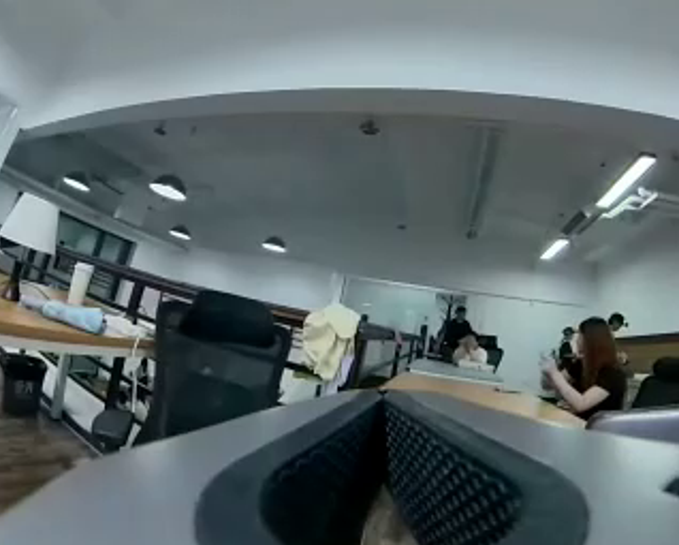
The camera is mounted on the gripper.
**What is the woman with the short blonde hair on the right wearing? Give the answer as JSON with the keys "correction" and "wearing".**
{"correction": "her hair is long and reddish-brown, not short and blonde", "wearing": "a black short-sleeved top"}

**Which of the chair @ x=212, y=351 or the spot at x=490, y=315 is the shorter distance from the camera?**
The chair @ x=212, y=351.

**How far is the spot at x=184, y=69 located from the spot at x=530, y=63? Roughly is fine. Spell it out.**
Two hundred thirty-six centimetres.

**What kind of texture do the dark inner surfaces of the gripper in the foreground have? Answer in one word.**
Bumpy

**Is the spot at x=511, y=364 more than 800 centimetres from where the picture was taken?**
No.

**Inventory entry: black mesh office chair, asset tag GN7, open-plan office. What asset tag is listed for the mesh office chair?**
Asset tag GN7

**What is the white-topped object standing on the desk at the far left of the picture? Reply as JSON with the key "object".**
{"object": "table lamp"}

**What depth does the camera see the spot at x=537, y=82 at? Roughly is fine. Spell it out.**
One hundred twenty-four centimetres.

